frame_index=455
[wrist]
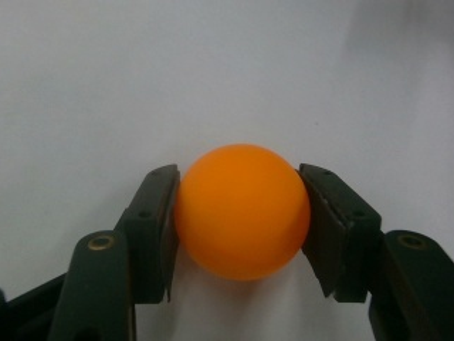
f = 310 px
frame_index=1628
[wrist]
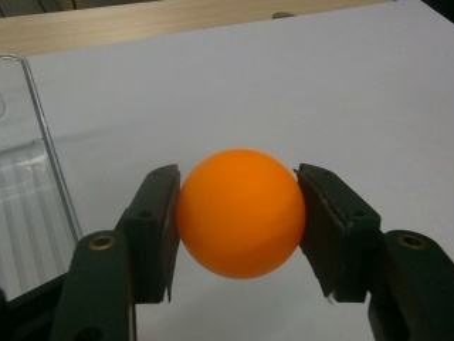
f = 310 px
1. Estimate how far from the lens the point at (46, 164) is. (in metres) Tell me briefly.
0.213 m from the camera.
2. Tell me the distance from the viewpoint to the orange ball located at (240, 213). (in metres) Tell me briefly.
0.074 m.
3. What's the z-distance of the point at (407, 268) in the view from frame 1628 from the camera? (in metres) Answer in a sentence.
It's roughly 0.059 m from the lens.
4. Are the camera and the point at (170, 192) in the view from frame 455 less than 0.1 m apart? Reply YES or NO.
YES
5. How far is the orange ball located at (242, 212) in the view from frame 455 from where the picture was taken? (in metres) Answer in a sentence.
That's 0.070 m.
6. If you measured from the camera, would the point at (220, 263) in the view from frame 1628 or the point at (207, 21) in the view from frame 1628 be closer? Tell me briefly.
Closer: the point at (220, 263) in the view from frame 1628
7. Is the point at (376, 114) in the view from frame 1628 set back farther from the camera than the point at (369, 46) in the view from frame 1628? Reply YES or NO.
NO
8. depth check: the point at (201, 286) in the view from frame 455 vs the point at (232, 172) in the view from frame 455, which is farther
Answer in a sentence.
The point at (201, 286) in the view from frame 455 lies farther out.
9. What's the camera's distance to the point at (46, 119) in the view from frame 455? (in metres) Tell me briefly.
Roughly 0.118 m from the viewpoint.
